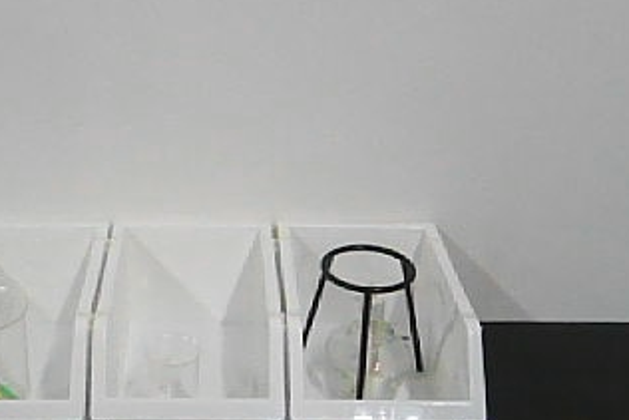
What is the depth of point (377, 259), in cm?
95.1
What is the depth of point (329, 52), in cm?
88.5
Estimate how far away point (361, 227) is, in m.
0.95
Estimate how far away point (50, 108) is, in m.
0.91
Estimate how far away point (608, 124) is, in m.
0.92
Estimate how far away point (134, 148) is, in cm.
92.7
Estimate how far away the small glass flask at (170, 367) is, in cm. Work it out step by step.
True size ≈ 5.7 cm
Edges: (140, 367), (200, 367)
Size in the image = 200 − 140 = 60 px
Focal length ≈ 980 px
Distance from the camera = focal length × true size ÷ size in the image = 980 × 5.7 ÷ 60 = 93.1 cm
